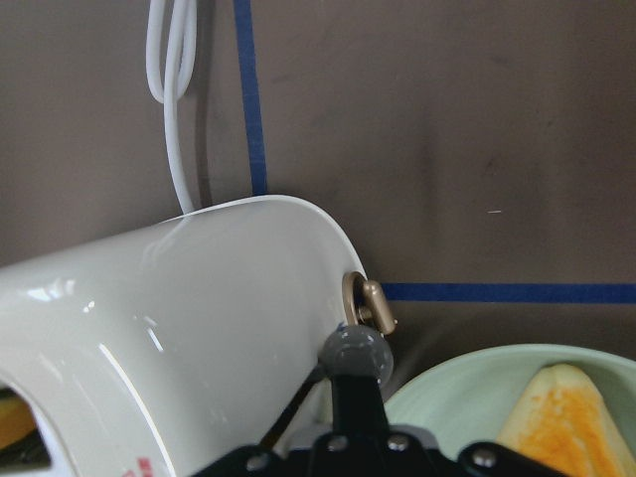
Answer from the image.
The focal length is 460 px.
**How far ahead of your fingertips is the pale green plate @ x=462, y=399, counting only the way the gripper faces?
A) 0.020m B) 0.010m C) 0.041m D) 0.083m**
D

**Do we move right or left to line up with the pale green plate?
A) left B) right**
B

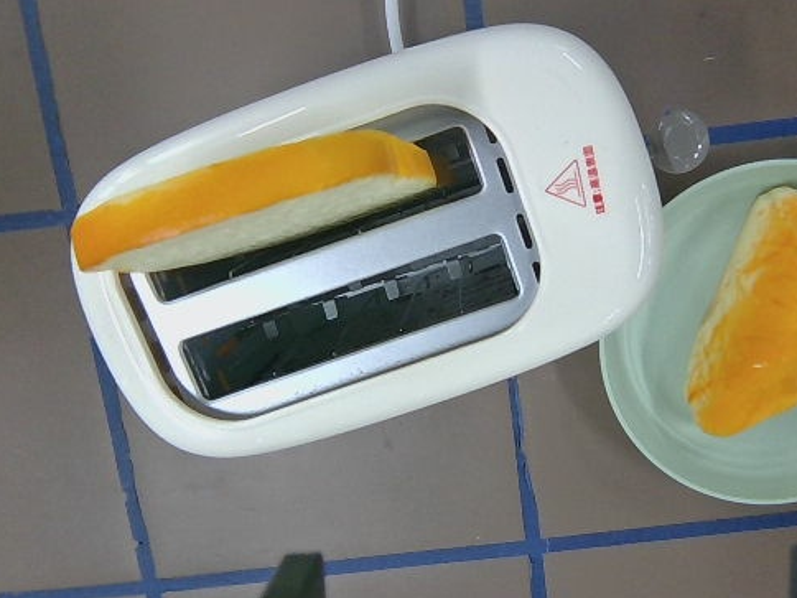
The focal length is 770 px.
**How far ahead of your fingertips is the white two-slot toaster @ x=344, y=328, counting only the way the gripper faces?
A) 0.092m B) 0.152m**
B

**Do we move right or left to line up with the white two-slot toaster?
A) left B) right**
A

